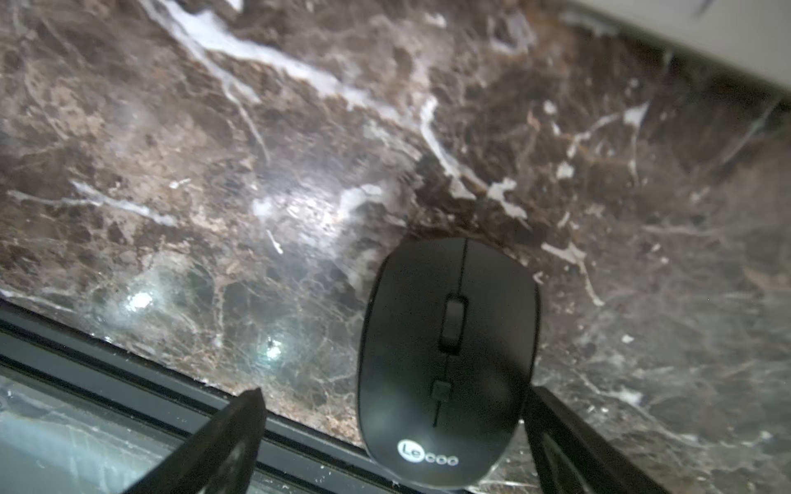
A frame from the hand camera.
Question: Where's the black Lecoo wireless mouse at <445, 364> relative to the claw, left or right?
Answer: Right

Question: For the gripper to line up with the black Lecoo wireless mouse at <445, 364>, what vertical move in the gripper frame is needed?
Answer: 17 mm up

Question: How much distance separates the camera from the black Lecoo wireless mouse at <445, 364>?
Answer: Approximately 88 mm

